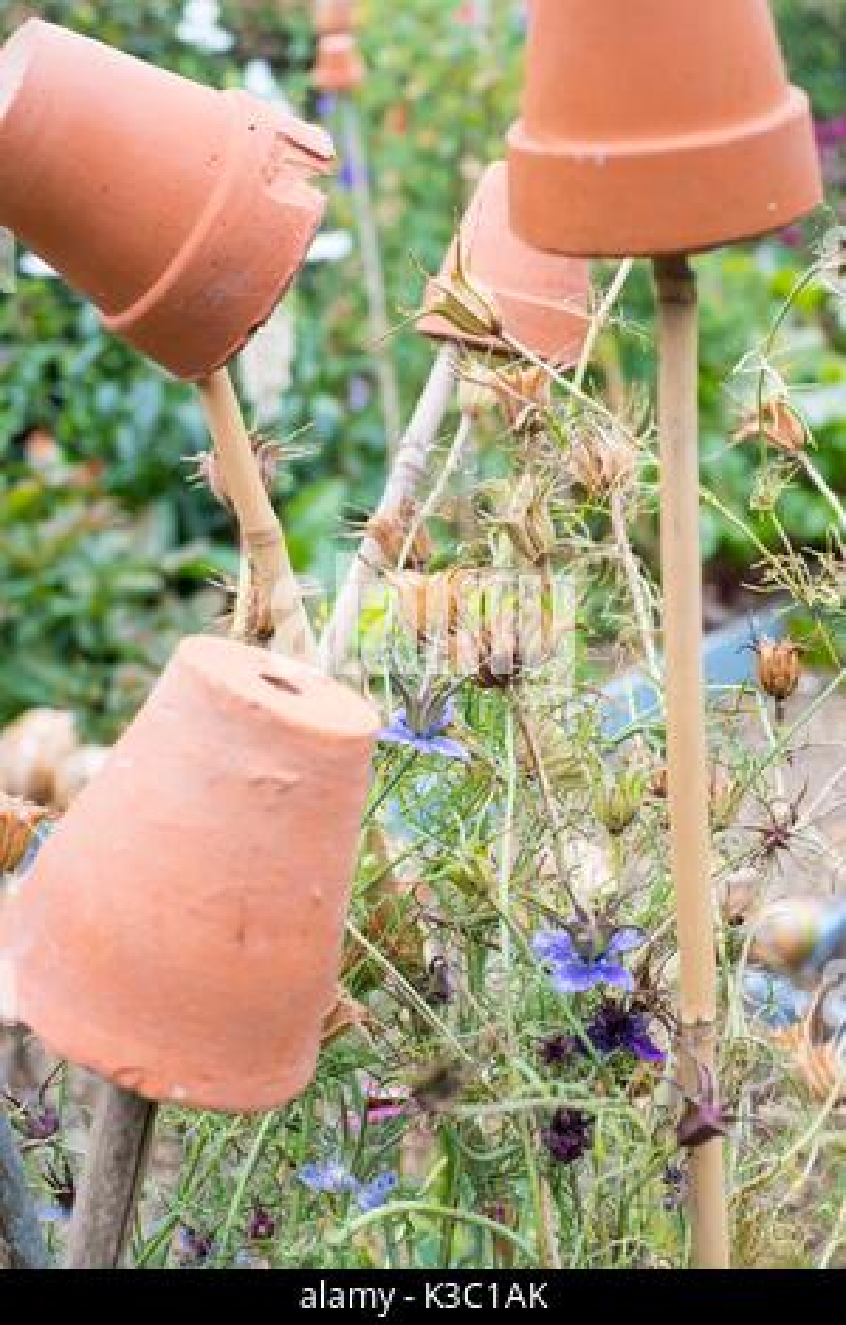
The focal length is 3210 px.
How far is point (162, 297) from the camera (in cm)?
120.4
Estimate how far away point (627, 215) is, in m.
1.042
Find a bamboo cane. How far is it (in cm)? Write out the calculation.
Location: (689, 731)
Endpoints: (681, 257), (706, 1264)
Apparent size = sqrt((706 - 681)^2 + (1264 - 257)^2) = 1007 px
Physical size: about 34.7 cm
Distance = focal length * physical size / apparent size = 3210 * 34.7 / 1007 = 110.6 cm
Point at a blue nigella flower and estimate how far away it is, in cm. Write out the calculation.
Location: (587, 957)
Endpoints: (540, 957), (641, 945)
Apparent size = sqrt((641 - 540)^2 + (957 - 945)^2) = 102 px
Physical size: about 3.7 cm
Distance = focal length * physical size / apparent size = 3210 * 3.7 / 102 = 116.4 cm
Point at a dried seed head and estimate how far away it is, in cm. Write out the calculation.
Location: (503, 630)
Endpoints: (489, 689), (511, 576)
Apparent size = sqrt((511 - 489)^2 + (689 - 576)^2) = 115 px
Physical size: about 4.5 cm
Distance = focal length * physical size / apparent size = 3210 * 4.5 / 115 = 125.6 cm
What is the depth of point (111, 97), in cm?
118.9
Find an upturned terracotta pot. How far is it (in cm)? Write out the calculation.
Location: (514, 280)
Endpoints: (466, 212), (573, 362)
Apparent size = sqrt((573 - 466)^2 + (362 - 212)^2) = 184 px
Physical size: about 8.0 cm
Distance = focal length * physical size / apparent size = 3210 * 8.0 / 184 = 139.6 cm
